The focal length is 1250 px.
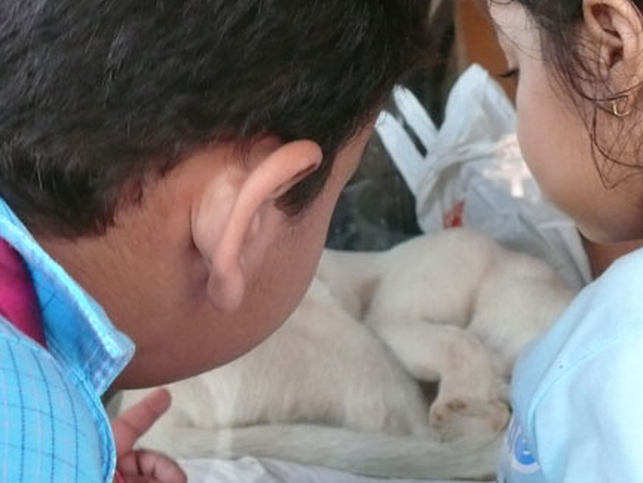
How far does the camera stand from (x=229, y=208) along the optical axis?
49 cm

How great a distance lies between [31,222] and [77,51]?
0.26 ft

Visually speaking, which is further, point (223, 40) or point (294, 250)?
point (294, 250)

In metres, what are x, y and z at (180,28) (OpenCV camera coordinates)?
(-0.05, -0.08, 0.45)

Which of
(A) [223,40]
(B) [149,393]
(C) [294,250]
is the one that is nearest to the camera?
(A) [223,40]

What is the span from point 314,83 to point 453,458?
469 mm

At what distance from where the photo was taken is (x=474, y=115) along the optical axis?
104cm

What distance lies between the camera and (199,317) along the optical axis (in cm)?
55

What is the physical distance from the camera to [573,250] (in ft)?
3.34

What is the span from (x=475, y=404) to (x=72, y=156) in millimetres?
516

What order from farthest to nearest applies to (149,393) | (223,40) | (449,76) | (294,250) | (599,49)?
(449,76), (149,393), (599,49), (294,250), (223,40)

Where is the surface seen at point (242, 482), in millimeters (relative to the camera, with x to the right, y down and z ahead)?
(-55, 166, 871)

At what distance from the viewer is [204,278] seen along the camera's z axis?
1.74 feet

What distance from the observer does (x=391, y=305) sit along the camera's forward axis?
0.98 m

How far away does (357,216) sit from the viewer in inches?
40.8

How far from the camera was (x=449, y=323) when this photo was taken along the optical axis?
98cm

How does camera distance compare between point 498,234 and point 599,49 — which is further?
point 498,234

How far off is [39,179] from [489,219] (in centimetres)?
63

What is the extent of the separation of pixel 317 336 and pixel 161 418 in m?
0.13

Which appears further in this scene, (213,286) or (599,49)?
(599,49)

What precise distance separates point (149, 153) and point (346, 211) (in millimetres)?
570

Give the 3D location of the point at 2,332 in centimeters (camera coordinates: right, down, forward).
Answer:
(-10, 3, 37)

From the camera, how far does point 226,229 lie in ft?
1.60
